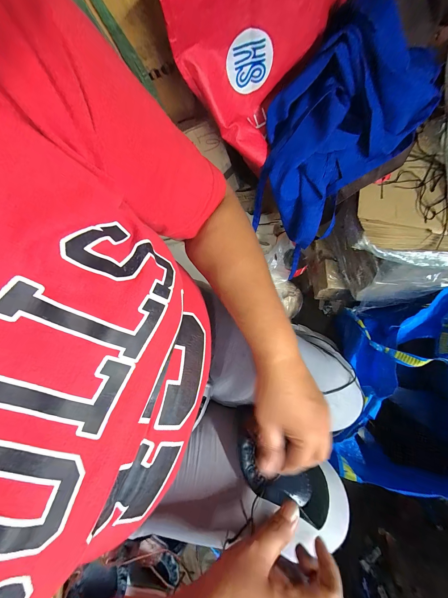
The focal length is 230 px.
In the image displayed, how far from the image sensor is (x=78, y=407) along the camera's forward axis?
138 millimetres

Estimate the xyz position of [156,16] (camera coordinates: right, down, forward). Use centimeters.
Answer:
(-7.7, -32.5, 26.4)

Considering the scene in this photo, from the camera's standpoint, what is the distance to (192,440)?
307 mm

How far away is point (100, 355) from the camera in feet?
0.476

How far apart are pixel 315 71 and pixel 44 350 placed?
44.2cm

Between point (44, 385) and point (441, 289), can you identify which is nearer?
point (44, 385)

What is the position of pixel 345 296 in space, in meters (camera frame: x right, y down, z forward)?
(0.345, -0.008, 0.639)

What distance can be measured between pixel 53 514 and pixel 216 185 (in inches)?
10.92

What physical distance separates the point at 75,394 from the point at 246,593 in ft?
0.701

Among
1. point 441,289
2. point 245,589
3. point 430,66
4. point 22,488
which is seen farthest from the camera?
point 441,289

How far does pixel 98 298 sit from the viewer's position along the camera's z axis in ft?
0.479

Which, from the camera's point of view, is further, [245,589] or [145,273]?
[245,589]

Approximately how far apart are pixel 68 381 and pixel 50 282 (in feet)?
0.193

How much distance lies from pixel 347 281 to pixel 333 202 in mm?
242

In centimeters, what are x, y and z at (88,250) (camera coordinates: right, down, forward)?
(-8.6, -3.1, 14.8)

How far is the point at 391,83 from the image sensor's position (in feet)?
0.986

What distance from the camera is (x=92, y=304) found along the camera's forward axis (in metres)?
0.144

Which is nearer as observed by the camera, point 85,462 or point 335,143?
point 85,462

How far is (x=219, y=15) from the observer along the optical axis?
0.248 metres

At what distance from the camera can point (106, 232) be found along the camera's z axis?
0.489ft

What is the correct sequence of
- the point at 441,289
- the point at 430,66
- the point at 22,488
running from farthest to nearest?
the point at 441,289
the point at 430,66
the point at 22,488

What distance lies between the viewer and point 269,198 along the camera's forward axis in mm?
545

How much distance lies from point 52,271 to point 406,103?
48.6 centimetres
